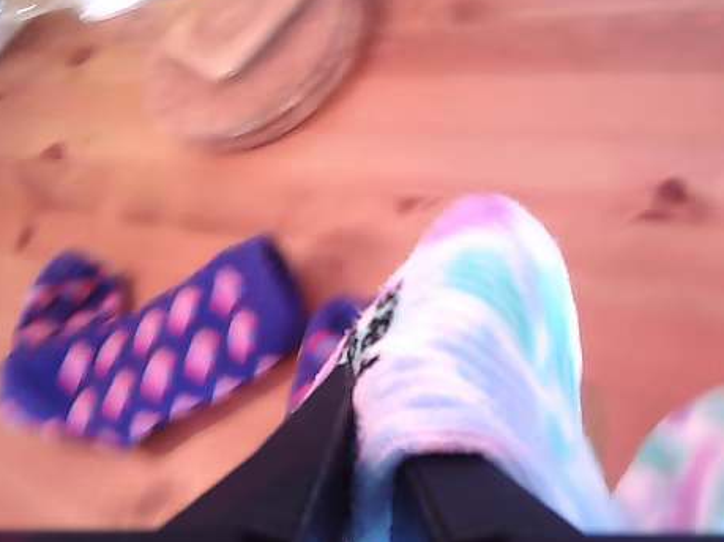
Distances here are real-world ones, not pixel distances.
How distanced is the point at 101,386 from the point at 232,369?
82 millimetres

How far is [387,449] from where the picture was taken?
9.8 cm

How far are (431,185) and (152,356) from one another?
19.2 centimetres

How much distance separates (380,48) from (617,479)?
338mm

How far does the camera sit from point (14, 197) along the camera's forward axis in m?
0.640

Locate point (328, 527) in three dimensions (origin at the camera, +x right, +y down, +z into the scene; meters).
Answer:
(-0.005, 0.035, 0.099)

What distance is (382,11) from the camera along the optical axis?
53.3 centimetres

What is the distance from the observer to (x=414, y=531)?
3.66 inches

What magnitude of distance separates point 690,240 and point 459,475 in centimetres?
29.1

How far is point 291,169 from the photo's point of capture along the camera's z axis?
1.620 ft

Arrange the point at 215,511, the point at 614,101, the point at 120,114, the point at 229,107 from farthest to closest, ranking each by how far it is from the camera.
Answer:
the point at 120,114
the point at 229,107
the point at 614,101
the point at 215,511

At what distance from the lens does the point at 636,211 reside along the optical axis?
36.1cm

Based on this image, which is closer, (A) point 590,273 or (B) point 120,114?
(A) point 590,273

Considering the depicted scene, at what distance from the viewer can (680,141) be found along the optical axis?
37.0cm

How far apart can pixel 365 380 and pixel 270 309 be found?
0.296 metres

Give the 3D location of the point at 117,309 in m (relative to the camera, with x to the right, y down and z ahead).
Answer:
(-0.167, 0.026, 0.487)

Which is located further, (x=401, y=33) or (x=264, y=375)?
(x=401, y=33)

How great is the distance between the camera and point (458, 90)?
45.9cm

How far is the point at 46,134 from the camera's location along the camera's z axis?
2.199 ft

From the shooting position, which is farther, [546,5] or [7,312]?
[7,312]

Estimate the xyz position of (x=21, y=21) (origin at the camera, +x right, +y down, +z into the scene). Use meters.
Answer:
(-0.380, -0.279, 0.785)

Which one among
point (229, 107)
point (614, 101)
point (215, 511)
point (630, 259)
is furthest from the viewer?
point (229, 107)

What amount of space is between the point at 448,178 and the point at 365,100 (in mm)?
106
